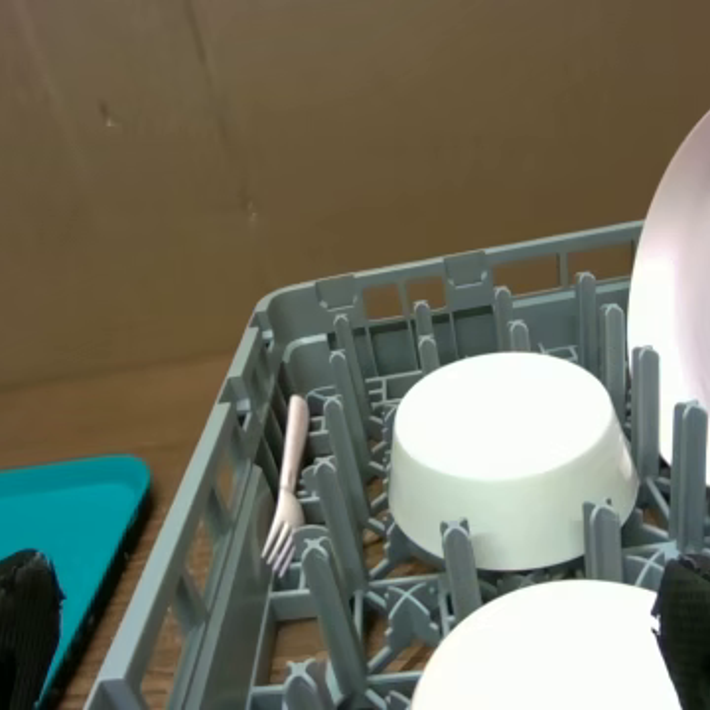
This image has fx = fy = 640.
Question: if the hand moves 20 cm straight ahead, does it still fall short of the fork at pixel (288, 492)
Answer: Yes.

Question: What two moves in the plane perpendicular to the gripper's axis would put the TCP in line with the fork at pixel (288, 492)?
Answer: 4.2 cm to the left; 15.9 cm down.

